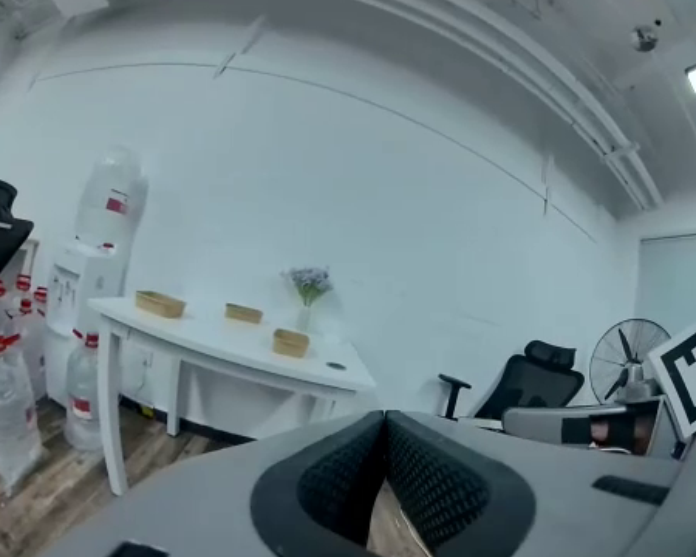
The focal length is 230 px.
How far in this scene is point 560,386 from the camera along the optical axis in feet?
3.455

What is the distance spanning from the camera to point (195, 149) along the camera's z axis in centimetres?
121.9

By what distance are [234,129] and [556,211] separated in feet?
8.184

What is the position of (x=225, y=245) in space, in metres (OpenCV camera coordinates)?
(-0.659, -0.183, 1.210)

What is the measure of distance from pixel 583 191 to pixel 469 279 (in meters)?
1.865

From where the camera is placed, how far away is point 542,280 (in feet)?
4.803

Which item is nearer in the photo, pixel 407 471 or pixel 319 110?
pixel 407 471

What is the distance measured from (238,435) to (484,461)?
1.565m

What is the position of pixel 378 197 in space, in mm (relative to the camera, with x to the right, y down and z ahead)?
(169, -477, 1333)

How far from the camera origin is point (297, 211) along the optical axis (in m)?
1.268

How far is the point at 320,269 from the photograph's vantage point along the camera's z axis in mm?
1149

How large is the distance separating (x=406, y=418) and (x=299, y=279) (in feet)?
3.499

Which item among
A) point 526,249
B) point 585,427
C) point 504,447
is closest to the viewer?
point 504,447

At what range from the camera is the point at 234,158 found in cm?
124.5

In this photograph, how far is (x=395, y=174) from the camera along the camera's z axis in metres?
1.357

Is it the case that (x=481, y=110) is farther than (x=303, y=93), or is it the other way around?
(x=481, y=110)

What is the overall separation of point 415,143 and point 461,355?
142.3cm

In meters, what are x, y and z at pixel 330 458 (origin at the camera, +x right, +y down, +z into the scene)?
(-0.008, 0.060, 0.066)

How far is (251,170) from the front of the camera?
1.251 m

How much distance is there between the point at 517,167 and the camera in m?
1.505

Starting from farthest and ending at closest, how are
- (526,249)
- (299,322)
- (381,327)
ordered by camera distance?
1. (526,249)
2. (381,327)
3. (299,322)

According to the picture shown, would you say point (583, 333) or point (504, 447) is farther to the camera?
point (583, 333)

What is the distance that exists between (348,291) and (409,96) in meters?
1.437
